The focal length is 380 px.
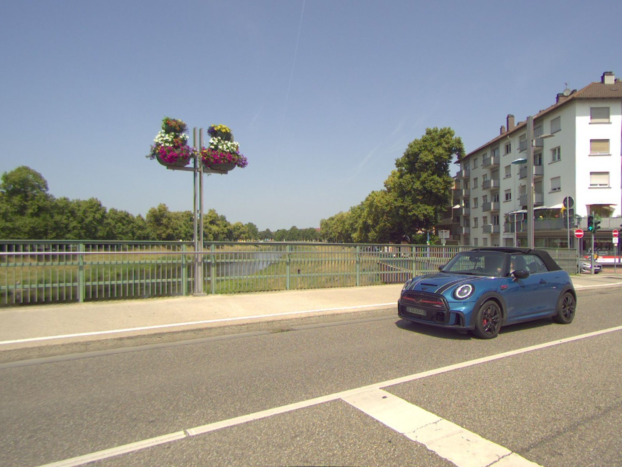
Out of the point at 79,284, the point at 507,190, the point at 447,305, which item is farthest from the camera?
the point at 507,190

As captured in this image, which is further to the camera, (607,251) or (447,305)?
(607,251)

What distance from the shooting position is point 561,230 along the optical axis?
3608 centimetres

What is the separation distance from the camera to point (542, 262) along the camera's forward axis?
8094mm

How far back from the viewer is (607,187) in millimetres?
34362

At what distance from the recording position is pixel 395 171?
60293 millimetres

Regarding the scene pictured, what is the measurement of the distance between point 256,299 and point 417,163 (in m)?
48.7

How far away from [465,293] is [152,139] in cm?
753

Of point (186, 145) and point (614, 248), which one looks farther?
point (614, 248)

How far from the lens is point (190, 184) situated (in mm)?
9508

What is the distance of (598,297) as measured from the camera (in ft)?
36.1

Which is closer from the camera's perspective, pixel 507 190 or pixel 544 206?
pixel 544 206

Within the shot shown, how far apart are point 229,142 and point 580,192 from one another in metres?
36.6

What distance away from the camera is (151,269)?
349 inches

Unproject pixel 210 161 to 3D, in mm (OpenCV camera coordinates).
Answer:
(-2497, -1723, 9603)

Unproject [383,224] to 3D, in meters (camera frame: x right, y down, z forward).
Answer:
(11.67, -1.38, 61.17)

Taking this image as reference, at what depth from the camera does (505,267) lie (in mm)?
8380

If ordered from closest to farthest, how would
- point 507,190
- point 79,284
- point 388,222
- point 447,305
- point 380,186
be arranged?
point 447,305, point 79,284, point 507,190, point 388,222, point 380,186

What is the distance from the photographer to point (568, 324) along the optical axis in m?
6.91

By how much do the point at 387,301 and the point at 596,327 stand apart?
394 cm

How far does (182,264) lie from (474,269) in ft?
21.6

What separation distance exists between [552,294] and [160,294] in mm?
8464

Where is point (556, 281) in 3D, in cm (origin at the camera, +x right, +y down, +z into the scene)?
(467, 87, 717)
